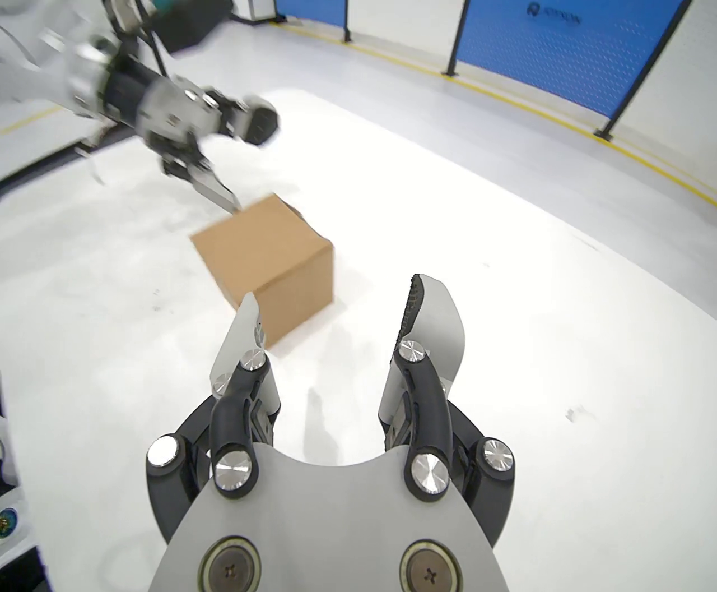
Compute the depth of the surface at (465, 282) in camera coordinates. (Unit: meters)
~0.28 m
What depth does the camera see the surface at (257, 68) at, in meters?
~2.44 m
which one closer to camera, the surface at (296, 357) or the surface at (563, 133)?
The surface at (296, 357)
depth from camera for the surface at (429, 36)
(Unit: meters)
~2.28 m
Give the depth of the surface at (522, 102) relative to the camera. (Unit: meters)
~2.03 m
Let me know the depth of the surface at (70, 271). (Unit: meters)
~0.30 m
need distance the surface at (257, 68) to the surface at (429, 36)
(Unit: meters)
~1.65 m
